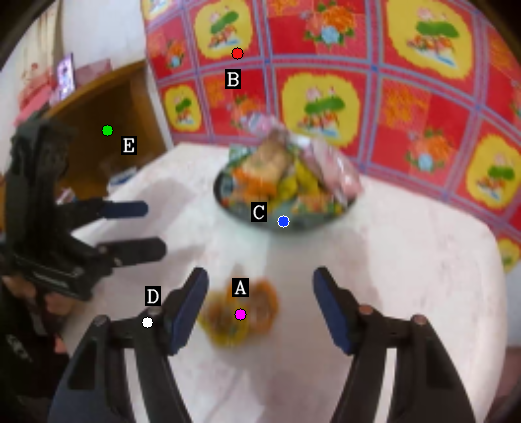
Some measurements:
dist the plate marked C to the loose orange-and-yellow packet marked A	10.1 cm
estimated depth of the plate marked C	19.7 cm
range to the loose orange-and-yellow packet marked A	12.7 cm
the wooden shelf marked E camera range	51.5 cm
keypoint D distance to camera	6.2 cm
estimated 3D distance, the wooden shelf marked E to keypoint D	77.0 cm
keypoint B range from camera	22.6 cm
